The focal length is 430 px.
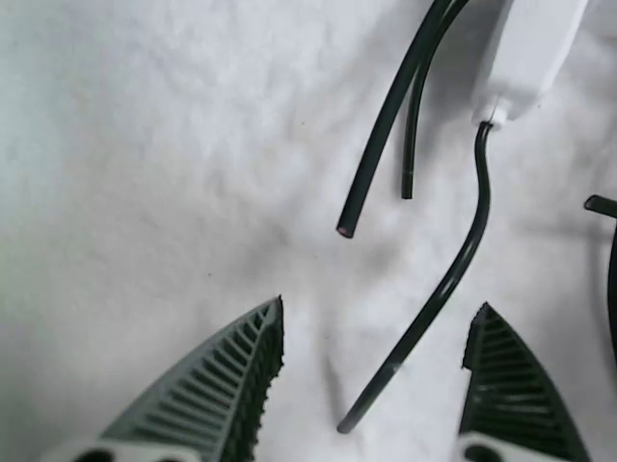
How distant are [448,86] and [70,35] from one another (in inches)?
5.44

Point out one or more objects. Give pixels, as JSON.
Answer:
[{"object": "thin black cable", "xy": [434, 299]}]

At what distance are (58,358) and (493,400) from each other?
0.504ft

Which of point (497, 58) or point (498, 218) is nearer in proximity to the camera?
point (497, 58)

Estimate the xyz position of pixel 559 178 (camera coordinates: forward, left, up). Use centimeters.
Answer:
(14.8, -8.4, 1.8)

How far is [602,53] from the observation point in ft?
0.476

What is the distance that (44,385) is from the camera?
16.6 cm

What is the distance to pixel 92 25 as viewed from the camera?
0.160 meters

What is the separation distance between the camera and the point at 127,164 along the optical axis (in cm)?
16.0

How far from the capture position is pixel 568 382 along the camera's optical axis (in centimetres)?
14.9

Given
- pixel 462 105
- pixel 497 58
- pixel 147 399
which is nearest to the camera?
pixel 147 399

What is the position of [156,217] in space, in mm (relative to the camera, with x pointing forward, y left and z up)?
(160, 56, 5)

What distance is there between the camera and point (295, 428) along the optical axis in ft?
0.518

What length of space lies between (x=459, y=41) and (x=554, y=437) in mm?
124

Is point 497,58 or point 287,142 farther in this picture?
point 287,142

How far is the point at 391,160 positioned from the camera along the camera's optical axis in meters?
0.152

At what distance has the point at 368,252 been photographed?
0.154 meters
